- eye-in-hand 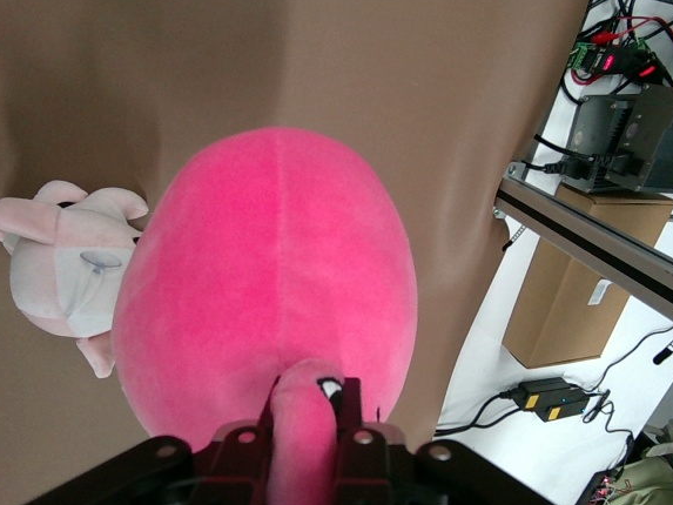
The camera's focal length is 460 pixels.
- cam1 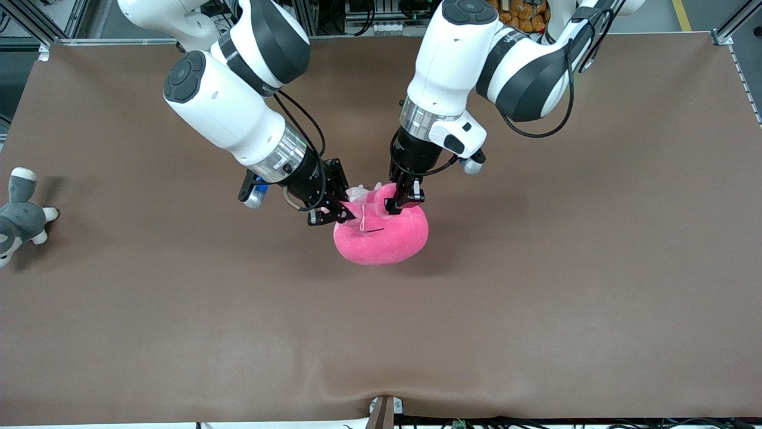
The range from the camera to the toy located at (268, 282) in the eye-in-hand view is 0.148 meters.
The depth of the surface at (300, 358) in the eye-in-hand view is 0.140 meters.
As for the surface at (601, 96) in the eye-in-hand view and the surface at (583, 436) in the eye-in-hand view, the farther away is the surface at (583, 436) in the eye-in-hand view.
